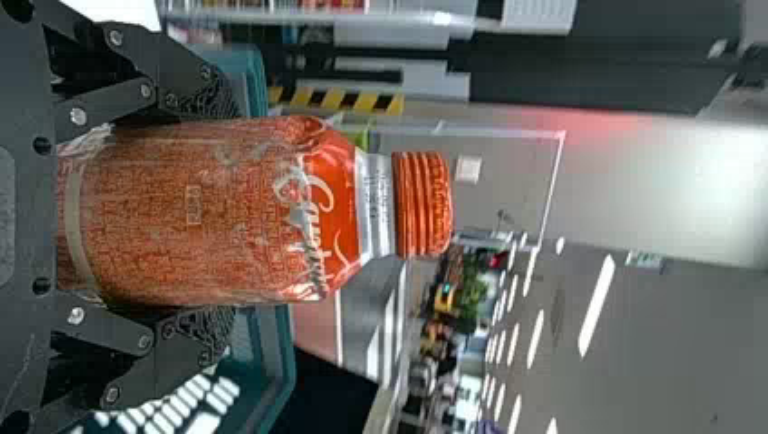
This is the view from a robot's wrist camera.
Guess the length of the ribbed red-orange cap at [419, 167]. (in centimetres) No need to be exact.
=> approx. 4 cm
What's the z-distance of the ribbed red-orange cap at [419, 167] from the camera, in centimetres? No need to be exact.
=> approx. 13 cm
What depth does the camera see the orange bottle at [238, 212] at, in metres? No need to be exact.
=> approx. 0.12 m
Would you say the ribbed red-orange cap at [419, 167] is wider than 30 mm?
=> no
